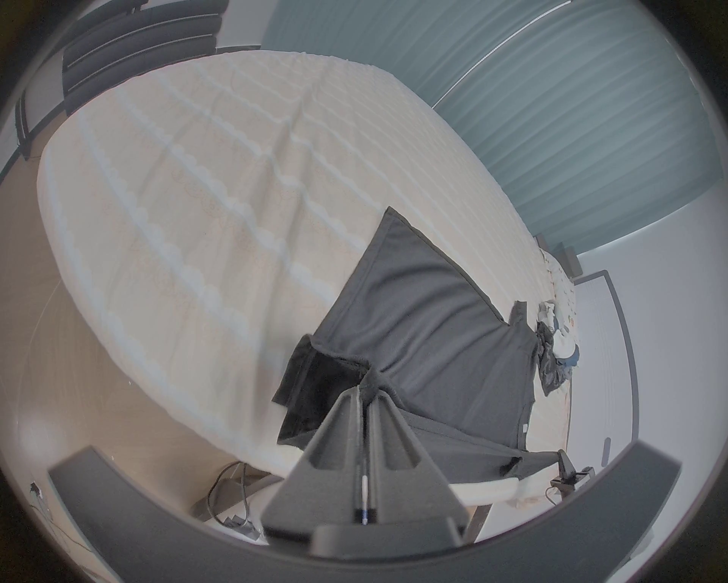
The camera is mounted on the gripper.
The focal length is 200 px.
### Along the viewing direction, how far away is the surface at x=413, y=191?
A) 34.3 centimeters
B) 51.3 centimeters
A

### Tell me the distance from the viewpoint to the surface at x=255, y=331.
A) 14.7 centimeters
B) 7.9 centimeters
A

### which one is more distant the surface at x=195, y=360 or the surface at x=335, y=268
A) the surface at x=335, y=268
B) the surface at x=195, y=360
A

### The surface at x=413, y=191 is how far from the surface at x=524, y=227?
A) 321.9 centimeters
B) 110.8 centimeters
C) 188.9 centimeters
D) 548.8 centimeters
B

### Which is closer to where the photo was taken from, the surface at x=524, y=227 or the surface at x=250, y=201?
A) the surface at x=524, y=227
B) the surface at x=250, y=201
B

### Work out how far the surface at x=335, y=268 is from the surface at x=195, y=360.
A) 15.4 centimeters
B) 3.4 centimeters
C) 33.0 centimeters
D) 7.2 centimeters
A

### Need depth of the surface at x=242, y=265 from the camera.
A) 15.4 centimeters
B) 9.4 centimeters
A

